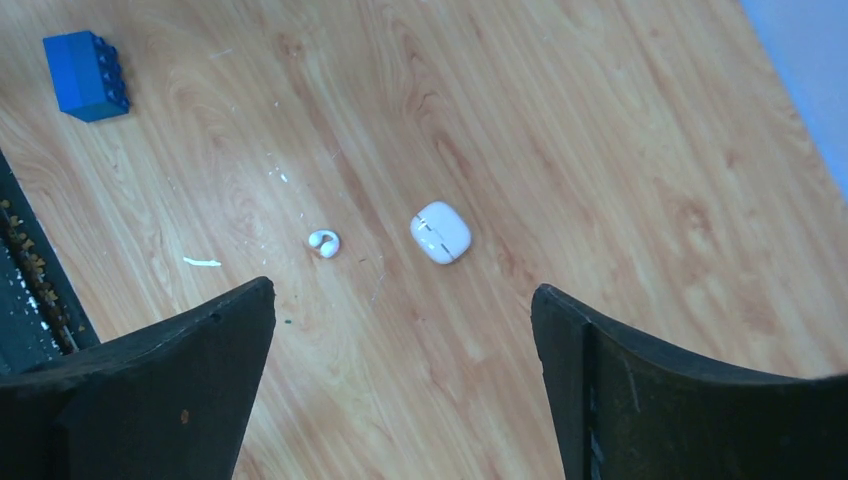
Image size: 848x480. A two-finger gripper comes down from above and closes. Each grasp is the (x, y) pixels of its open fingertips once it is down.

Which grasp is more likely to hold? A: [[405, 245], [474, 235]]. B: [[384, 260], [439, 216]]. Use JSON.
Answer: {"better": "A", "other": "finger_hits_object"}

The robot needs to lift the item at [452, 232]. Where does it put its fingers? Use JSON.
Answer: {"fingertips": [[412, 256], [465, 210]]}

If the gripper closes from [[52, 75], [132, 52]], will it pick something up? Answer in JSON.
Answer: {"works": true}

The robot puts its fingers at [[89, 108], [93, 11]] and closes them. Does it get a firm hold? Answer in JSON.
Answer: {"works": false, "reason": "finger_hits_object"}

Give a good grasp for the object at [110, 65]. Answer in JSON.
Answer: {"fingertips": [[42, 78], [139, 41]]}

